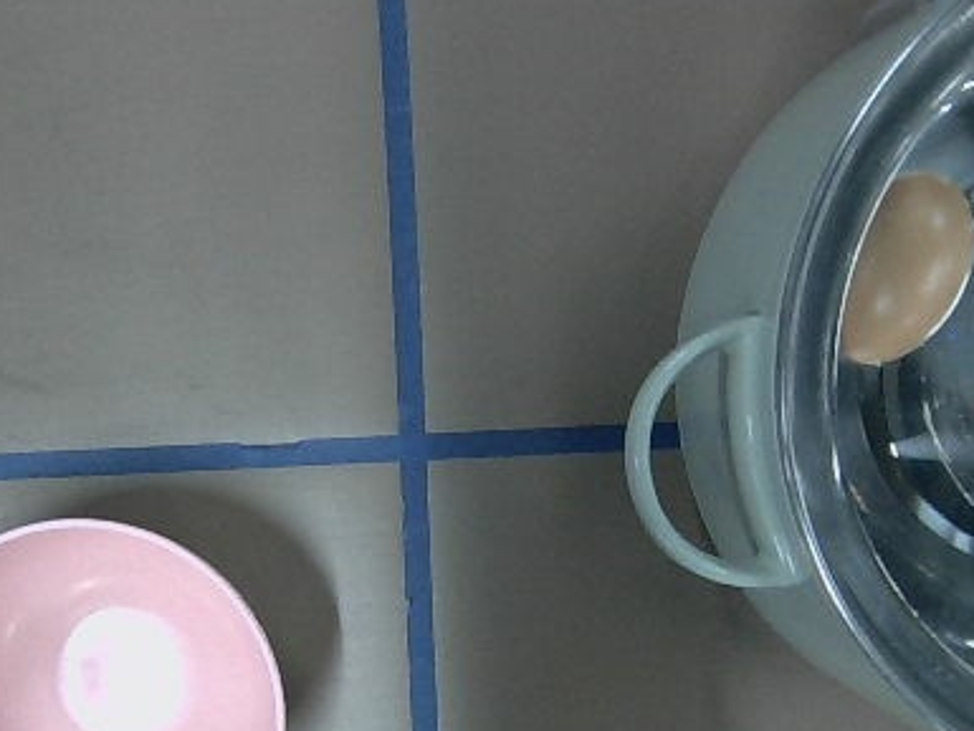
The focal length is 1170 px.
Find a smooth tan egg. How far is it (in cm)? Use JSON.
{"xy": [917, 251], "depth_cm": 34.5}
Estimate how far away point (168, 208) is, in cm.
42.6
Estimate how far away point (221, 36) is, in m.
0.418
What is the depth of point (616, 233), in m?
0.421
